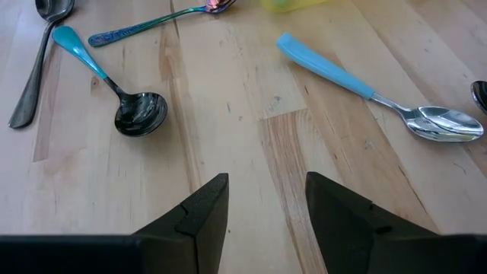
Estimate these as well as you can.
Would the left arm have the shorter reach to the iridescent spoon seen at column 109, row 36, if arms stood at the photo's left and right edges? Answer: Yes
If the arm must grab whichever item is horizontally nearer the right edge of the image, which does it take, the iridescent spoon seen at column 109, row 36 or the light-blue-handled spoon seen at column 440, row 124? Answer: The light-blue-handled spoon
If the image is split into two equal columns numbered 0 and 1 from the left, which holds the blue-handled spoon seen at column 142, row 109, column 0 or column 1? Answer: Column 0
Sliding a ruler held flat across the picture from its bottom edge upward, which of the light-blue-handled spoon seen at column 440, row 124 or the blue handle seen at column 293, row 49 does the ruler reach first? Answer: The light-blue-handled spoon
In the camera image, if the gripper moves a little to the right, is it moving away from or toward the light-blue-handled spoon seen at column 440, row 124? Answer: Toward
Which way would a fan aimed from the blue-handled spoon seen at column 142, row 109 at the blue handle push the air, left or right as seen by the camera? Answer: Right
